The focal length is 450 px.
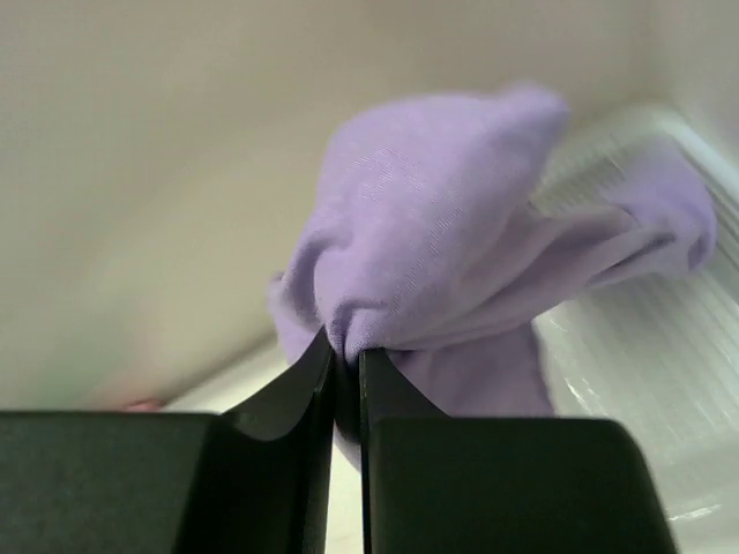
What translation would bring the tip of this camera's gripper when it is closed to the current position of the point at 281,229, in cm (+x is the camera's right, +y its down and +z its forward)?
(-10.4, -8.5, 41.2)

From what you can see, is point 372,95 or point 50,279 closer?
point 372,95

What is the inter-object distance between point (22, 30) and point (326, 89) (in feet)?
0.773

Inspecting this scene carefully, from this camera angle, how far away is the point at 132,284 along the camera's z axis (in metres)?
0.591

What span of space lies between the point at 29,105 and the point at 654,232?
0.596 metres

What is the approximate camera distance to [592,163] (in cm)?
57.4

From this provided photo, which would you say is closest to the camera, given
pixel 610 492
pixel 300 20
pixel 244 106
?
pixel 610 492

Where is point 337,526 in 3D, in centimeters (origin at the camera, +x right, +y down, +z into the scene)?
(-4.4, 33.2, 61.3)

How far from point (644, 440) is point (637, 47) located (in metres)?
0.402

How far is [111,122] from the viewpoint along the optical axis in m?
0.407

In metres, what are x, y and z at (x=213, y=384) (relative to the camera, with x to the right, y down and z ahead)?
(-0.294, 0.190, 0.846)

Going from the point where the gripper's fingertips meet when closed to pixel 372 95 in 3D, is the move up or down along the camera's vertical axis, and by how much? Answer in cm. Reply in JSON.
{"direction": "up", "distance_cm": 20.1}

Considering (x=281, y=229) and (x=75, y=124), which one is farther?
(x=281, y=229)

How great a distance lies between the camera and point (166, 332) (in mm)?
694

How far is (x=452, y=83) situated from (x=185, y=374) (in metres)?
0.660

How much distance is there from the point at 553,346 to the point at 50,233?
59.1 centimetres

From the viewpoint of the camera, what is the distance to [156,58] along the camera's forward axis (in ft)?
1.208

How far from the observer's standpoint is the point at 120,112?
401 millimetres

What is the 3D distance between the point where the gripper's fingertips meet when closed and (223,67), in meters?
0.336

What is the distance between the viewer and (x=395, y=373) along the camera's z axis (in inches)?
4.01

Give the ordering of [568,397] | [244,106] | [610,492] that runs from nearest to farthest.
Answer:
[610,492], [244,106], [568,397]

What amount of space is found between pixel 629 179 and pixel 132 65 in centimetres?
53.9

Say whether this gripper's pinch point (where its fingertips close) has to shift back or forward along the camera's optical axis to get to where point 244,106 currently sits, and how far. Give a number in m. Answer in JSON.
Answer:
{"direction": "forward", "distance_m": 0.273}

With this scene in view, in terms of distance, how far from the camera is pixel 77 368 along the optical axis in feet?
2.397

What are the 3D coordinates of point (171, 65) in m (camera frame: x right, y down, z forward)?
(-0.167, -0.184, 0.376)

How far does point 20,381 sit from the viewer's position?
28.59 inches

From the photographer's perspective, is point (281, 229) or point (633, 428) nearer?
point (633, 428)
